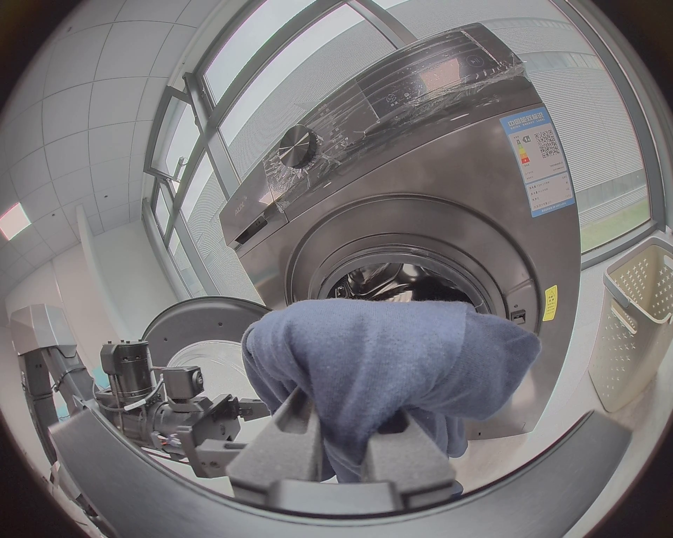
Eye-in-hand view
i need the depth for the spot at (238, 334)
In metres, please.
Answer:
0.320 m.
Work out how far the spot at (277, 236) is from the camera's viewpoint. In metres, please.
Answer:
Maybe 0.311 m.
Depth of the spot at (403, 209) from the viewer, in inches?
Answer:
8.1 in or so.
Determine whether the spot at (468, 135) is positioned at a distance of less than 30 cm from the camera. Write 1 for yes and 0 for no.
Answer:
1
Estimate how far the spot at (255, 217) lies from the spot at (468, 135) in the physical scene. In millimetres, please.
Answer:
About 330 mm apart.
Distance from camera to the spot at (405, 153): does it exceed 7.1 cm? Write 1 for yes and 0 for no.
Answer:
1
